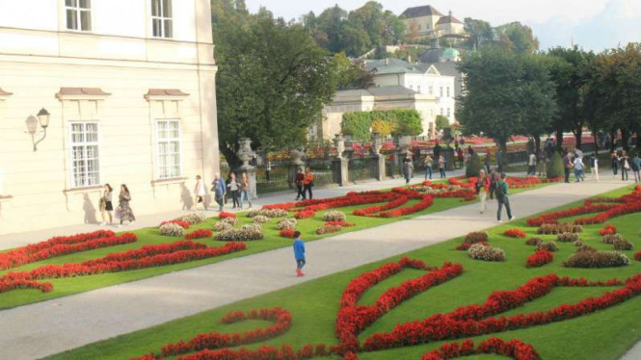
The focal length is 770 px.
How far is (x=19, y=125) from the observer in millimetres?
25297

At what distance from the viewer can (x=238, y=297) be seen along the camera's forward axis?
49.3 feet

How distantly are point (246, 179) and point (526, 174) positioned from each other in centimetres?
1925

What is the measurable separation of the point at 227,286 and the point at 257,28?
30.9m

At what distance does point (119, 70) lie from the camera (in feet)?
93.2

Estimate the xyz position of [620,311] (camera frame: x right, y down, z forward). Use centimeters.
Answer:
(492, 216, 1272)

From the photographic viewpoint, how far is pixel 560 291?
14.4 metres

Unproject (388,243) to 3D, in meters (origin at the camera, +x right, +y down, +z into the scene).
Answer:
(1.88, 1.73, 21.22)

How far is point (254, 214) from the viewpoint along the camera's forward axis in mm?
27484

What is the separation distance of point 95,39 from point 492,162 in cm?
3303

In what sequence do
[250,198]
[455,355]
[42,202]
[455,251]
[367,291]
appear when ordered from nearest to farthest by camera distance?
[455,355] → [367,291] → [455,251] → [42,202] → [250,198]

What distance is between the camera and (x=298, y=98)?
1767 inches

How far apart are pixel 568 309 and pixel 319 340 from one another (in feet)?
13.3

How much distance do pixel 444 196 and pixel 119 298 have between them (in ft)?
64.0

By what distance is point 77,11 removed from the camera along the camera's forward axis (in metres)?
27.5

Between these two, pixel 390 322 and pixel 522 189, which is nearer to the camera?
pixel 390 322

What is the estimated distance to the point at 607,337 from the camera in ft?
37.0

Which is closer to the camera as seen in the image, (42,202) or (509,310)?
(509,310)

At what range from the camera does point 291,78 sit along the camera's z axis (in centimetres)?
4475

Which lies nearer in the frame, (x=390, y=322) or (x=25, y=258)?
(x=390, y=322)

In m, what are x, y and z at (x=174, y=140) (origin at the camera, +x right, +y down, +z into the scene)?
(-5.74, -1.58, 30.56)

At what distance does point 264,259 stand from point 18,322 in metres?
6.92

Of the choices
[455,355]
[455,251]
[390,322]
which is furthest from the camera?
[455,251]
